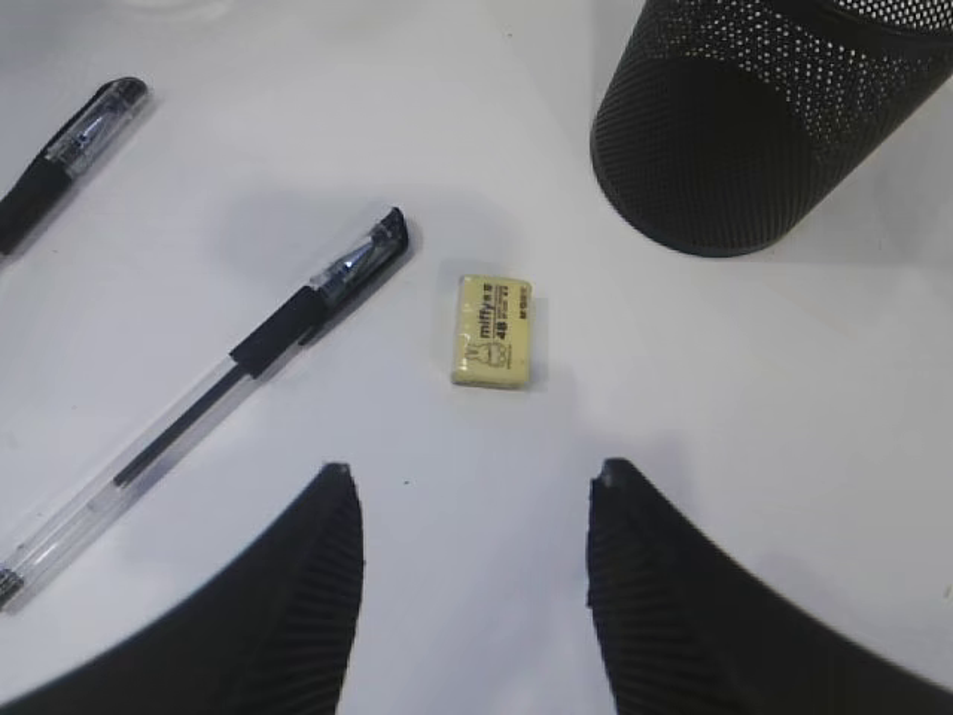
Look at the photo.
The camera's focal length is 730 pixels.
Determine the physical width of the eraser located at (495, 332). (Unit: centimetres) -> About 2.2 cm
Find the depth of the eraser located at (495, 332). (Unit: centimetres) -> About 21.4 cm
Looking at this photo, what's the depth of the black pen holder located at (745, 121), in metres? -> About 0.188 m
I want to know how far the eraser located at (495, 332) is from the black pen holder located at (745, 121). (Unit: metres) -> About 0.087 m
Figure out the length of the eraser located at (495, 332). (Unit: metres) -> About 0.034 m
